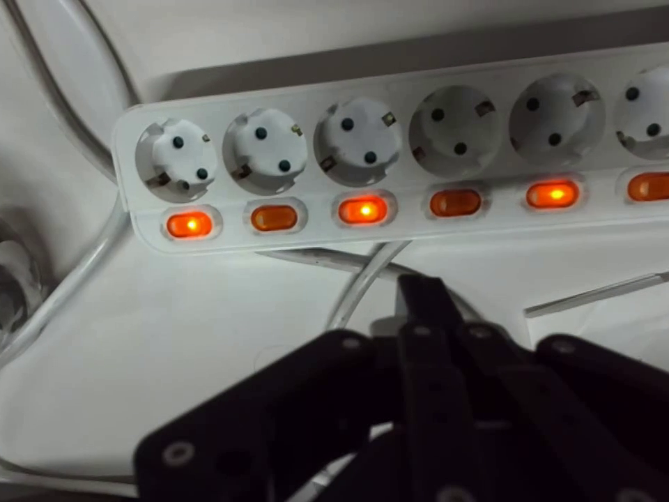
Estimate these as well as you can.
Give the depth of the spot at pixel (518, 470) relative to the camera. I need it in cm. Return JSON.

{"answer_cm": 8.6}

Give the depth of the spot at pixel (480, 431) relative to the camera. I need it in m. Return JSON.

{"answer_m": 0.094}

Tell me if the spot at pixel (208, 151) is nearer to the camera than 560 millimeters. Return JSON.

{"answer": true}

